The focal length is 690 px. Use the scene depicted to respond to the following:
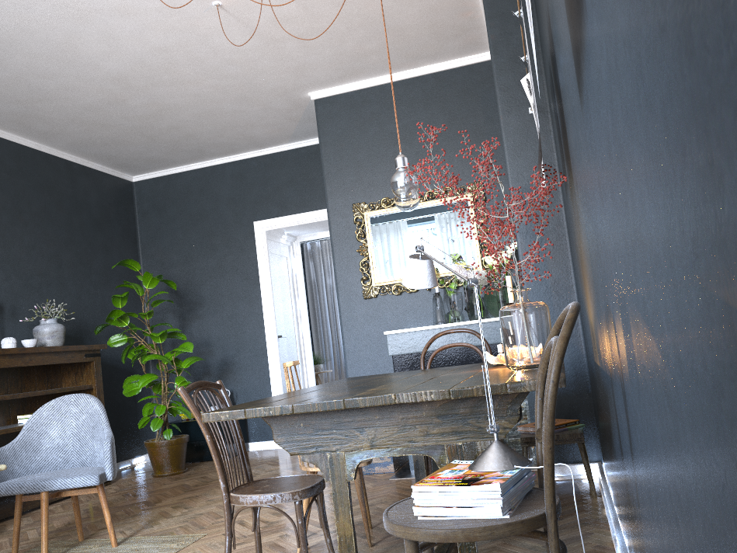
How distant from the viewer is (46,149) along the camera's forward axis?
6162mm

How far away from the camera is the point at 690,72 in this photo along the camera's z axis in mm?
538

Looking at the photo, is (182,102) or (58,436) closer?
(58,436)

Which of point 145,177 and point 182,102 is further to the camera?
point 145,177

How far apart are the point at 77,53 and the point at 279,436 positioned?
11.1ft

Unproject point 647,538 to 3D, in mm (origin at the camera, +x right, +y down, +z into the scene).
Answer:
(634, 596, 1561)

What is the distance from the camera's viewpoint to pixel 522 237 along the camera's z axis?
408cm

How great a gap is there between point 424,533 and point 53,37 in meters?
4.00

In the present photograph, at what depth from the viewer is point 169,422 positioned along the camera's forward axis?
658cm

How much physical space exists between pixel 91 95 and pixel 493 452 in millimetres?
4581

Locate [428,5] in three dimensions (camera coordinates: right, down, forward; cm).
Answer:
(38, -174, 445)

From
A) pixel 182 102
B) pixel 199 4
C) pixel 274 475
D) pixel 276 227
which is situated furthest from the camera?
pixel 276 227

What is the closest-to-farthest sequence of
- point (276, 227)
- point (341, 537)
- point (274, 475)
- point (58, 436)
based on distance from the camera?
point (341, 537)
point (58, 436)
point (274, 475)
point (276, 227)

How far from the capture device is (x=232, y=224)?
7.07 metres

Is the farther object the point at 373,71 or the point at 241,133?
the point at 241,133

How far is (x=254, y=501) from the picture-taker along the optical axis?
7.94 feet

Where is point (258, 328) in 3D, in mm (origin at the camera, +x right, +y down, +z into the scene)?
(-1111, 521, 6919)

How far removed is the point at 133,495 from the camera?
5025 mm

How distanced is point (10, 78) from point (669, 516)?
197 inches

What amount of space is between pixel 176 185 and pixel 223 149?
78 cm

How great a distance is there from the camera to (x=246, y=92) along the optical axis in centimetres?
551

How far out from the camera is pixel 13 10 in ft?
12.8

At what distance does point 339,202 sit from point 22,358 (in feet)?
8.66
